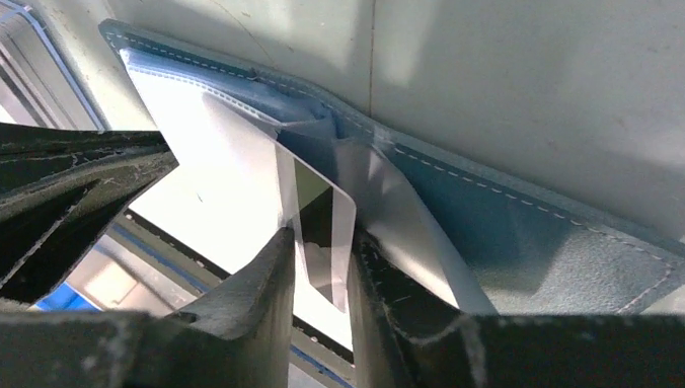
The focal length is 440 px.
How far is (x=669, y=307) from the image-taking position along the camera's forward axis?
3.88 inches

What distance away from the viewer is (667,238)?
85 mm

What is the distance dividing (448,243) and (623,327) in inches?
2.89

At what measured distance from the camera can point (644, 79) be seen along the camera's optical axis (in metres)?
0.066

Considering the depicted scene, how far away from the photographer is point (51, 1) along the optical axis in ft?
0.484

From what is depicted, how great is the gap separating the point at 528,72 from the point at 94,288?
643 millimetres

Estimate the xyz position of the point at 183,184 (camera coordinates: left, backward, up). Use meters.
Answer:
(0.080, -0.216, 0.005)

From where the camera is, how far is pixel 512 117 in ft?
0.273

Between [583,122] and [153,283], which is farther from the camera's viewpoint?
[153,283]

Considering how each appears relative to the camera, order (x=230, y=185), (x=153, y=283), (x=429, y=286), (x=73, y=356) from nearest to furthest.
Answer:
(x=73, y=356) → (x=429, y=286) → (x=230, y=185) → (x=153, y=283)

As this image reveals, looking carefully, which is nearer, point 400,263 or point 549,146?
point 549,146

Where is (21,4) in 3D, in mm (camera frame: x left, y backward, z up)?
(126, -162, 75)

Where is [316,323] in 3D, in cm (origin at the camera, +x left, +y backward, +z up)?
(1.7, -27.5, -8.1)

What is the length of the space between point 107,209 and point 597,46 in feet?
0.556

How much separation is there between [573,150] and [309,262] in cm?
9.0

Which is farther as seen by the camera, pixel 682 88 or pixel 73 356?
pixel 682 88

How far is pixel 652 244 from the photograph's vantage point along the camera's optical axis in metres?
0.086

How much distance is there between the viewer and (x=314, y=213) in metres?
0.124

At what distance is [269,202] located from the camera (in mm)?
139

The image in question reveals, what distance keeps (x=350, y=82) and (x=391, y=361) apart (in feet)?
0.198

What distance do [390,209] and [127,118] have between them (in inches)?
5.56

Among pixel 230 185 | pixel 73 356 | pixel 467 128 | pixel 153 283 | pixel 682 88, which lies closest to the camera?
pixel 73 356

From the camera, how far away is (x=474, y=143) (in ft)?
0.305
